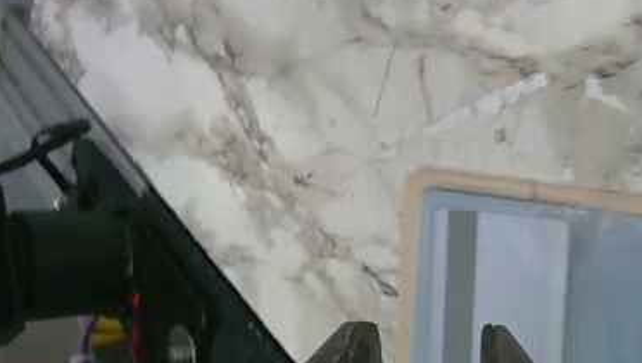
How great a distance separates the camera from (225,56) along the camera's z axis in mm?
398

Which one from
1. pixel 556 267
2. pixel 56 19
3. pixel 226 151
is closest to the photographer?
pixel 556 267

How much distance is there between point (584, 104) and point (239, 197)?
206 mm

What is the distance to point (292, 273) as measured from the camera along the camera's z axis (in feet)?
1.153

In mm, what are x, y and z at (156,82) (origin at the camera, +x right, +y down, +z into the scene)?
(-92, -56, 459)

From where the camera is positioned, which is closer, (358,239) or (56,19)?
(358,239)

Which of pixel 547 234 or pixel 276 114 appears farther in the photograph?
pixel 276 114

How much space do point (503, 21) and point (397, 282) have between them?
0.352ft

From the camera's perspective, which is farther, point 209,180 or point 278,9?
point 209,180

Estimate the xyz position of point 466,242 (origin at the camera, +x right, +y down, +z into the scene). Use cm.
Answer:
(5.2, 2.2, 26.4)

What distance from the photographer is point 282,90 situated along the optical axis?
0.358 m

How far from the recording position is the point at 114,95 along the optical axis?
1.660ft

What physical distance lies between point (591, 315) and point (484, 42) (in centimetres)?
10.1

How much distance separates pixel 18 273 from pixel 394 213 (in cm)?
22.6

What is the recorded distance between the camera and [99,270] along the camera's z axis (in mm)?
445

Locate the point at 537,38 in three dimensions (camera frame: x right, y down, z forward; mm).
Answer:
(71, -47, 240)

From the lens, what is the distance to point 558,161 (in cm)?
23.3

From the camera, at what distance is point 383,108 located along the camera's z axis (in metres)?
0.301

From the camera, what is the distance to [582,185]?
22.6 cm

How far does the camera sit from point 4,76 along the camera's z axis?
2.224 ft

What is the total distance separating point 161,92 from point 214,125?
0.206ft

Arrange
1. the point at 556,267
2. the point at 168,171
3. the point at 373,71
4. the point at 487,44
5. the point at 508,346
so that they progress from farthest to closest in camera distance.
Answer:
the point at 168,171
the point at 373,71
the point at 487,44
the point at 556,267
the point at 508,346

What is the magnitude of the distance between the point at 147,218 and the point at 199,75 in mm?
97
